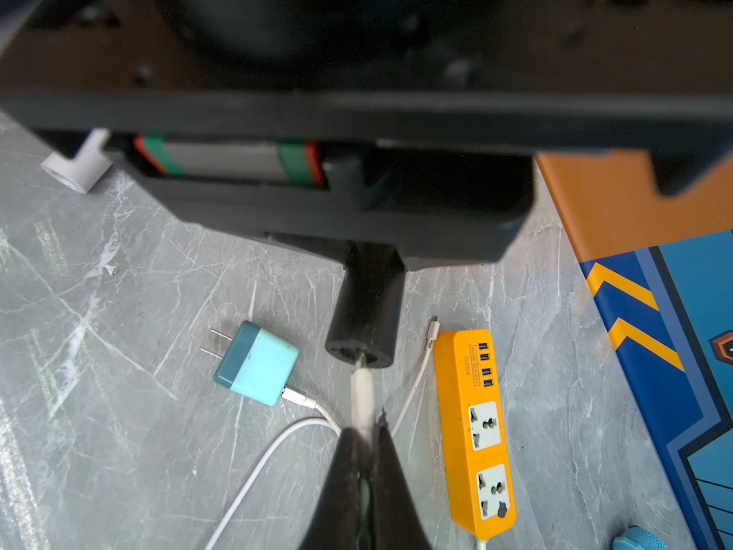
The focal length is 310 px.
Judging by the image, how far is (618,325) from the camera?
467 mm

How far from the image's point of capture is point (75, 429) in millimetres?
184

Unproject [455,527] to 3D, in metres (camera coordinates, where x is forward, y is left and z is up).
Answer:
(0.282, -0.080, -0.211)

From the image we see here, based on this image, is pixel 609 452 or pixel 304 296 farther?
pixel 609 452

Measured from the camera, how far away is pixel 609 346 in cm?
44.3

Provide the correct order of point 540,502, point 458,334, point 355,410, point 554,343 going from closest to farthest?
1. point 355,410
2. point 458,334
3. point 540,502
4. point 554,343

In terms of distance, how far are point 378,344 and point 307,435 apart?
18.0 cm

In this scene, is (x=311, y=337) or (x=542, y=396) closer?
(x=311, y=337)

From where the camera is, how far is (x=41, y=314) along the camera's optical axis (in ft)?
0.609

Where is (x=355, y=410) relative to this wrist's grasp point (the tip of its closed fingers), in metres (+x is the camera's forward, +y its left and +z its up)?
(-0.005, 0.004, 0.012)

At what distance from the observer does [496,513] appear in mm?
267

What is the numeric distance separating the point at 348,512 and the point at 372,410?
0.094ft

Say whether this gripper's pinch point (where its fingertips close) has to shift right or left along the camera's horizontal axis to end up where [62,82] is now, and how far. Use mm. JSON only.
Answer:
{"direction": "left", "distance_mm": 43}

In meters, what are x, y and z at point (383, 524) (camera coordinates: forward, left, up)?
(0.062, -0.003, -0.046)

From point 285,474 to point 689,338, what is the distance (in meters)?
0.514

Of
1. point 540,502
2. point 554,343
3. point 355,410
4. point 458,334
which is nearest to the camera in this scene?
point 355,410

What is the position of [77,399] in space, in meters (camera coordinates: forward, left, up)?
(0.186, 0.175, -0.070)

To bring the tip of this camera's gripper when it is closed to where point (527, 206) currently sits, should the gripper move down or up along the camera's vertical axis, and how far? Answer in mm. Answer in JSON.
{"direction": "up", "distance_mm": 58}

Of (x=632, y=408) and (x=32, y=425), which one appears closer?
(x=32, y=425)

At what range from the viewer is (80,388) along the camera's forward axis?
18.8 centimetres

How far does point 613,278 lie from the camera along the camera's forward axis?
0.451 meters

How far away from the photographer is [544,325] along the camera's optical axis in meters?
0.387

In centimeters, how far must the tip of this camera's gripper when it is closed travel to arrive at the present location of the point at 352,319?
3.6

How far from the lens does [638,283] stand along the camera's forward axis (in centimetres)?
42.7

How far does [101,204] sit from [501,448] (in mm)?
366

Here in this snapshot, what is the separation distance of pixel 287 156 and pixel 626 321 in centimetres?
57.7
